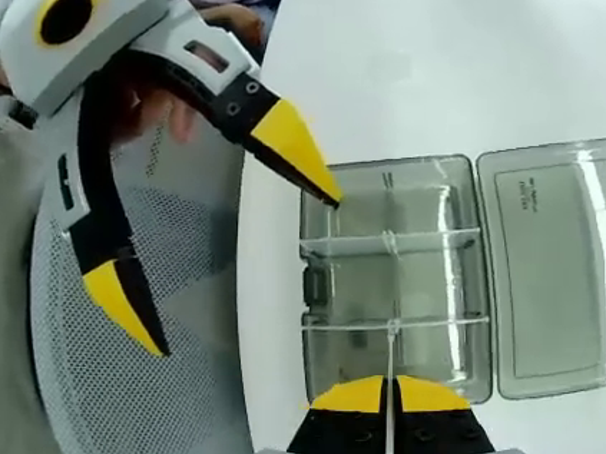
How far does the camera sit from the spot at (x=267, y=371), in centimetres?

about 23.4 cm

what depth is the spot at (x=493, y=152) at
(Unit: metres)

about 0.169 m

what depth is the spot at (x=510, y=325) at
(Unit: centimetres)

about 14.6 cm

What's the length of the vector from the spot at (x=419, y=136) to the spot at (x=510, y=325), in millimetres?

about 171 mm

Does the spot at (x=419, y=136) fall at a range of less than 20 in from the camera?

yes

